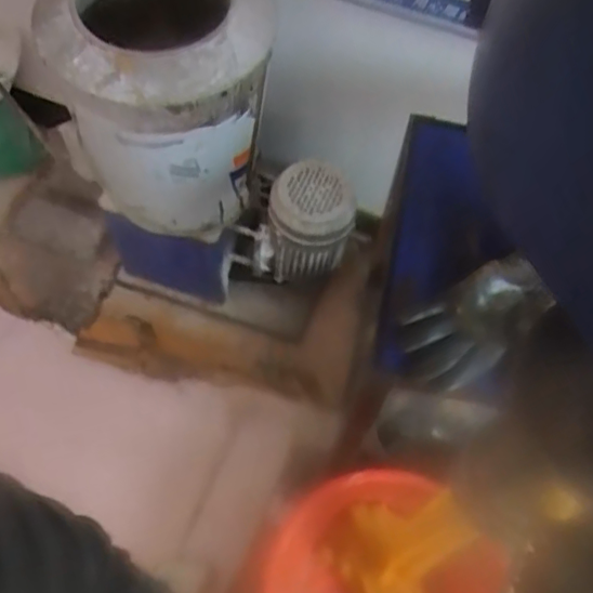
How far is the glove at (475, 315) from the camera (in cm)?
74.0
